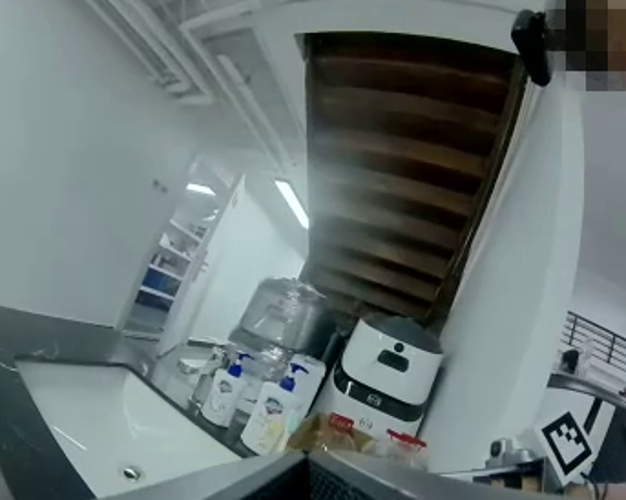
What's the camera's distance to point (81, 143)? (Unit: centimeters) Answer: The camera is 171.1 cm from point (81, 143).
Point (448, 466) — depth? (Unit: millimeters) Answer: 731 mm, roughly.
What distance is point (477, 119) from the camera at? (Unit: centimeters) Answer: It's about 151.2 cm away.
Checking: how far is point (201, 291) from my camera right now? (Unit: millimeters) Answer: 3246 mm from the camera.
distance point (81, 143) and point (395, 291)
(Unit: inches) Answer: approx 112.8 in
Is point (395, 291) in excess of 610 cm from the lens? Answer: No
